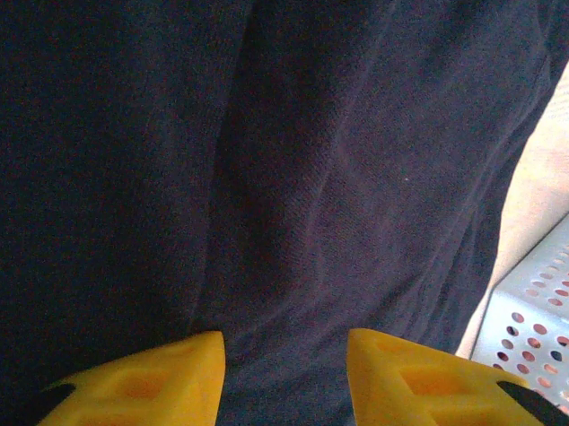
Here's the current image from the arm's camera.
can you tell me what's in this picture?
a close-up of dark fabric on a light surface, with yellow gripper fingers at the bottom and a white perforated object at the right edge.

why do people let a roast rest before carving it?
so it keeps its juices

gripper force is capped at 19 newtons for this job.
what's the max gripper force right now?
19 newtons

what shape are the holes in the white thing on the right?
round

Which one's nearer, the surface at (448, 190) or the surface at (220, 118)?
surface at (220, 118)

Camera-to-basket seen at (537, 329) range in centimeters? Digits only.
26.2

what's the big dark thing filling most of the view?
it's a piece of dark cloth with some soft folds in it.

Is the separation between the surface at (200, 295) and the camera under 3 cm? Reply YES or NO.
NO

